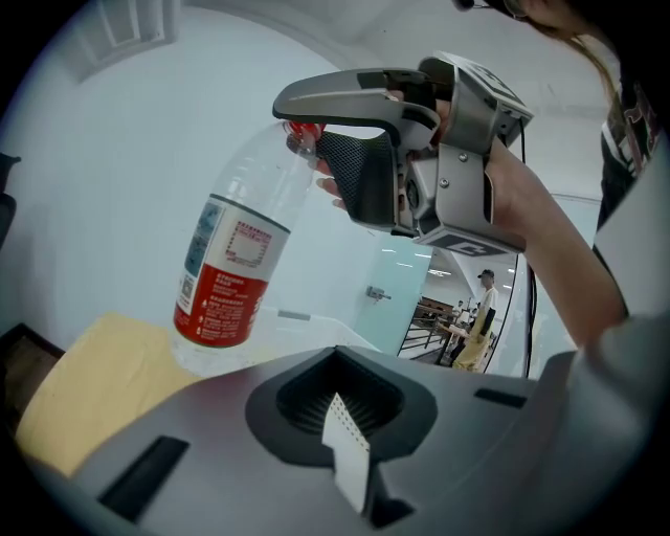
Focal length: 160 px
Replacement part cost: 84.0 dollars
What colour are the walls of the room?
The walls are white.
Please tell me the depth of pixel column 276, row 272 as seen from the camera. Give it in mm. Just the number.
797
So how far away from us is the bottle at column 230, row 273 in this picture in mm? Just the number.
102
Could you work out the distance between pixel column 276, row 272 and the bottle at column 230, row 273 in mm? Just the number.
730
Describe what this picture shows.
A person's arm with a grey gripper device holds a clear plastic bottle by its top in a white-walled room, with someone standing in the background.
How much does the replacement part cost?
84.0 dollars
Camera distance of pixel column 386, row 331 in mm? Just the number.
1367
